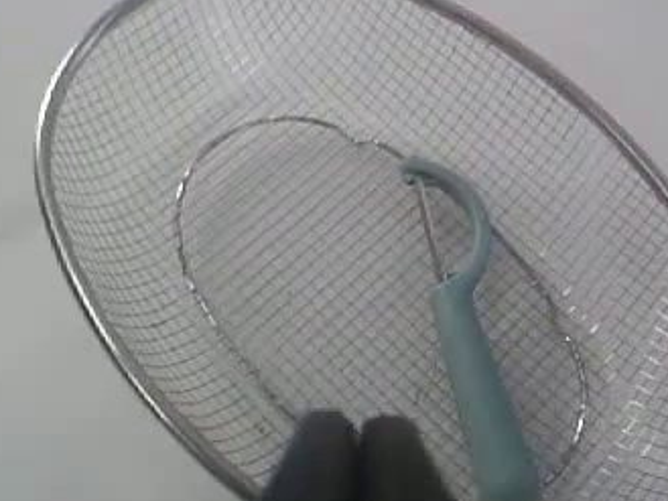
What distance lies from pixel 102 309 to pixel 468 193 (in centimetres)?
17.6

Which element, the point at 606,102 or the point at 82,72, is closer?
the point at 82,72

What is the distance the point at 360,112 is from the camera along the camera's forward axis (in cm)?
47.9

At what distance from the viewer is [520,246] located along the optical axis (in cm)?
45.9

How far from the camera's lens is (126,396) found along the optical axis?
0.431 meters

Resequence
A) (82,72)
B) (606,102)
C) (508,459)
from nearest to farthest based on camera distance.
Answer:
1. (508,459)
2. (82,72)
3. (606,102)

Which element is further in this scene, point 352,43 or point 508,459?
point 352,43

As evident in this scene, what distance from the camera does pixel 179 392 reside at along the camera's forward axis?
0.392 meters

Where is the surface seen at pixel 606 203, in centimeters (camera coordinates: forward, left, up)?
(43.0, -11.8, 2.0)

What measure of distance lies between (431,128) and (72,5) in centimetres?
20.2

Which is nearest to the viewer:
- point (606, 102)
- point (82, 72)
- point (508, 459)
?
point (508, 459)

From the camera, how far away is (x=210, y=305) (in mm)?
441

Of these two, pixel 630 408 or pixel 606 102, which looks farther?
pixel 606 102

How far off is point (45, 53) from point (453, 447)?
282 mm

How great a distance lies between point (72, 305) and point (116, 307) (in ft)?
0.193

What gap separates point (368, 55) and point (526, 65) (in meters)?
0.077

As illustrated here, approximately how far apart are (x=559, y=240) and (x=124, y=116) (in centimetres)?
20.4

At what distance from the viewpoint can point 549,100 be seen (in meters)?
0.437

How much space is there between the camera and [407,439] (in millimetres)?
110

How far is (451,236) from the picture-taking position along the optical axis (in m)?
0.462

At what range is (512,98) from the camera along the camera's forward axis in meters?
0.449

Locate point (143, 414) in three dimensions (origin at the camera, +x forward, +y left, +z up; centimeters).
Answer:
(42.7, 8.1, -6.9)

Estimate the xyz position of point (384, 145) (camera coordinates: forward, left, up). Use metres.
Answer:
(0.478, -0.024, 0.051)
